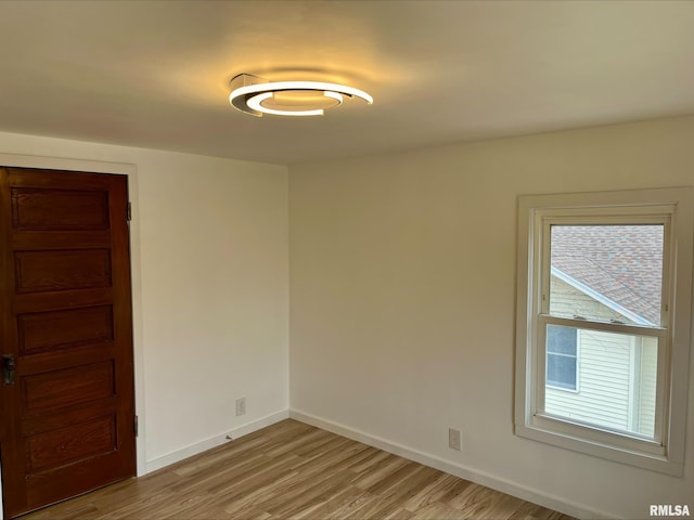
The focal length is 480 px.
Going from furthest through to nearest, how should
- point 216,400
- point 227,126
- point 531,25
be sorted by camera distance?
point 216,400 → point 227,126 → point 531,25

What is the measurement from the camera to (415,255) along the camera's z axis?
349cm

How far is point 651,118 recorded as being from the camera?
248 cm

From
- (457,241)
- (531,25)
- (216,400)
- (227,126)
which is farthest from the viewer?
(216,400)

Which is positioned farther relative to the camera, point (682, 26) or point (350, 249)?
point (350, 249)

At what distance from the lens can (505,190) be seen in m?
3.04

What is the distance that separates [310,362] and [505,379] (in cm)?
179

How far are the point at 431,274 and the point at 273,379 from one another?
1829 mm

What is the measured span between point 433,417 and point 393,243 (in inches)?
51.2

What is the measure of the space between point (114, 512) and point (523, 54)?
3259 mm

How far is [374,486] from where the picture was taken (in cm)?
325

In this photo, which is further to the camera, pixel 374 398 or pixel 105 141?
pixel 374 398

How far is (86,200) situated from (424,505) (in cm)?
288

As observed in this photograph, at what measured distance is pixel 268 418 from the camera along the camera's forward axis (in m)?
4.28

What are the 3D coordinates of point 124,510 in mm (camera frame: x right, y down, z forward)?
(-1363, 1535, 2951)

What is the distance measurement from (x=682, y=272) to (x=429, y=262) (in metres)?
1.48

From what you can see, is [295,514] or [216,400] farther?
[216,400]

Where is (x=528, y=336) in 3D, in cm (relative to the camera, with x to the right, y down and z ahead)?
(113, 48, 301)

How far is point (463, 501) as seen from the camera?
10.0 feet

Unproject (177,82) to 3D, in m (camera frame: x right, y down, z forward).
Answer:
(-0.64, -0.67, 1.82)

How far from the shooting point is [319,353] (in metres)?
4.20

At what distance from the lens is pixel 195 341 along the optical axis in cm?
369

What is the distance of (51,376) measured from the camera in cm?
298
